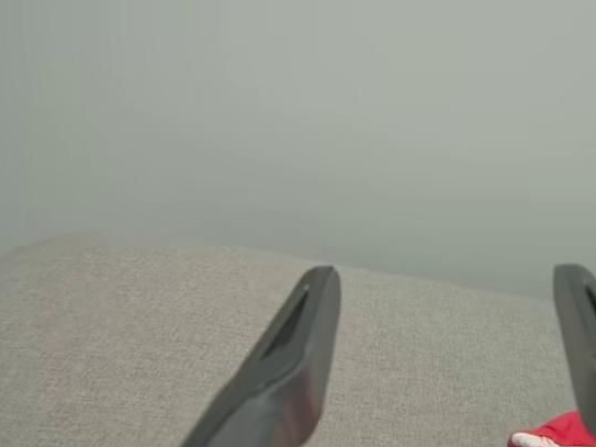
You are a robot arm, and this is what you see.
> How much deeper does pixel (89, 277) sit in the image than pixel (176, 384) in centimetres? Just the number.
10.4
> Can you tell how far pixel (1, 84) is from the camera in centimetres? Just the number.
74.1
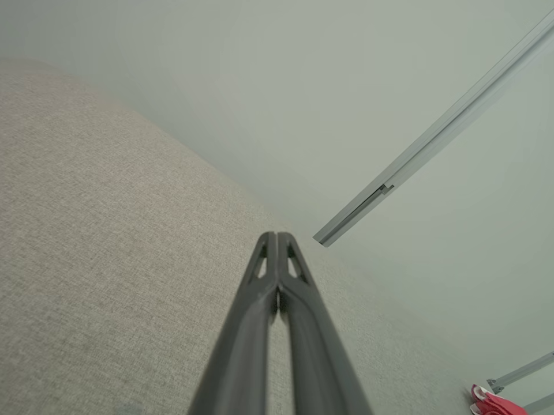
> Can you tell how far pixel (146, 33) is from the camera in centimetres? Just the number.
59.1
